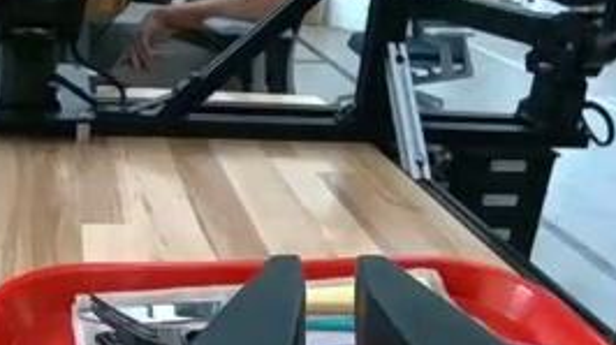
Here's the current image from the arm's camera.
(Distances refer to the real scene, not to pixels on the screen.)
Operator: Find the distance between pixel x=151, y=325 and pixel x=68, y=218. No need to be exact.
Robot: 17 cm.
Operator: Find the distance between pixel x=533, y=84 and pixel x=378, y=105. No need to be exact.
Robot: 23 cm.
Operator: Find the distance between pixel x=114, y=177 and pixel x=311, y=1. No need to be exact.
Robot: 27 cm.
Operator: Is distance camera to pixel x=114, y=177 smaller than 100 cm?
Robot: Yes.
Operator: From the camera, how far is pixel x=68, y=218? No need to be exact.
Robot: 56 cm.
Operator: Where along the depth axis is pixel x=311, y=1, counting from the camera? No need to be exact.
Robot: 75 cm.
